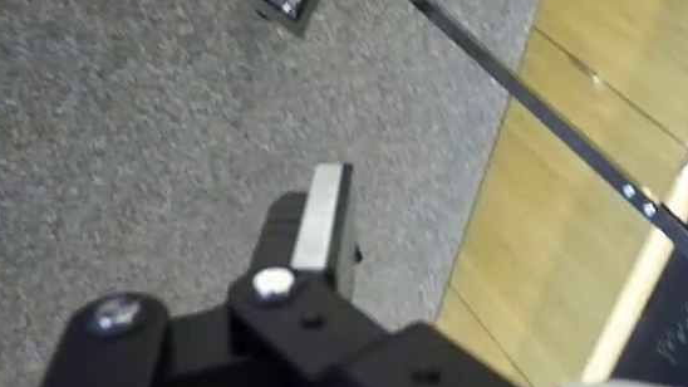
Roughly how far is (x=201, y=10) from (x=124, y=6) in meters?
0.165

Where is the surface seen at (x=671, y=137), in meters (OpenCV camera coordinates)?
(0.863, -0.145, 2.352)

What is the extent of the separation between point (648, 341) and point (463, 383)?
8.713ft

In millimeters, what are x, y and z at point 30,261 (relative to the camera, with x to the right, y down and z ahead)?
(-685, 144, 2136)

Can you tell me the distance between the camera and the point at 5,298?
7.102 feet

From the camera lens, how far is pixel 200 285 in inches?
98.89

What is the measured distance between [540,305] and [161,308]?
2869mm

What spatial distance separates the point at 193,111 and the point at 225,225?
15.94 inches

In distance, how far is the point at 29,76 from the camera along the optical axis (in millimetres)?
1828

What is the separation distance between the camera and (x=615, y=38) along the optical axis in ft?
7.835

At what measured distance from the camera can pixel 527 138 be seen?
2.731 metres

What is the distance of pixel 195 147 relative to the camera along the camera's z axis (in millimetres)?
2170

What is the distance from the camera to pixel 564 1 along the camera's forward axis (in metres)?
2.483

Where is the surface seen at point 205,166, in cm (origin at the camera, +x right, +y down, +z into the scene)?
(-32.4, -6.8, 222.6)

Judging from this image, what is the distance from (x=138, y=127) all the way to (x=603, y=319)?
4.744 feet

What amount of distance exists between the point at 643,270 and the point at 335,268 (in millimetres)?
2509

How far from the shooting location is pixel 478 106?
8.824ft

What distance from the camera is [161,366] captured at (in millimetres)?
109
